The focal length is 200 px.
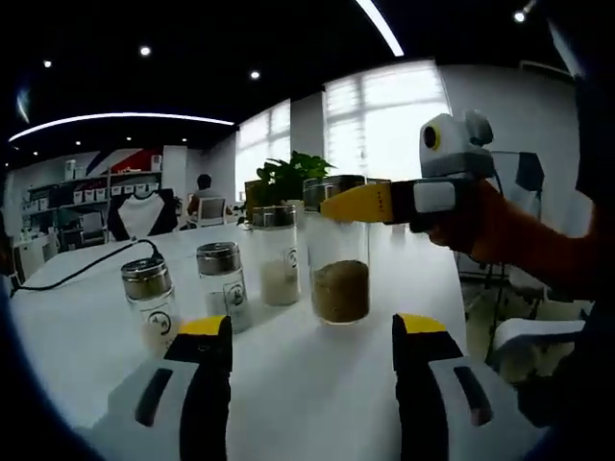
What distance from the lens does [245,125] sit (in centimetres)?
374.6

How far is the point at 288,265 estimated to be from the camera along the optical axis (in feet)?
0.771

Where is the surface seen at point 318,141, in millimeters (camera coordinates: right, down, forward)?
(68, -1246, 2689)

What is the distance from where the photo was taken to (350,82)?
2.252 metres

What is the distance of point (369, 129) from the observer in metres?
2.243

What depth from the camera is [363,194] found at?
124 millimetres

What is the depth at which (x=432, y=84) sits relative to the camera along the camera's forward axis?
161.7 cm

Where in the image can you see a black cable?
(82, 271)

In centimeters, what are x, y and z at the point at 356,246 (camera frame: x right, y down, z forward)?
(3.2, 1.3, 14.8)

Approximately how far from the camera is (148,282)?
10.6cm

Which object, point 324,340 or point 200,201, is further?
point 200,201

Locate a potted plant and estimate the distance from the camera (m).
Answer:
(284,177), 0.890 m

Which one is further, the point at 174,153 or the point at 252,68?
the point at 174,153

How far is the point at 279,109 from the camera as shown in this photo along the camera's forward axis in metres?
3.115

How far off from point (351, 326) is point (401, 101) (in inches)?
102.33

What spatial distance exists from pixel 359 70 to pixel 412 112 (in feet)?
3.329

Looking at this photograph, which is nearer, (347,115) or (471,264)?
(471,264)

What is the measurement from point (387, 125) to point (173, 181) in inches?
186.26

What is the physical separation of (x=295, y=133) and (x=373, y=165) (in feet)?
4.576

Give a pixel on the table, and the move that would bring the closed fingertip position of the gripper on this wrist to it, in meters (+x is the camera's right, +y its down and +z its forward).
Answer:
(307, 394), offset (-0.001, 0.063, -0.019)
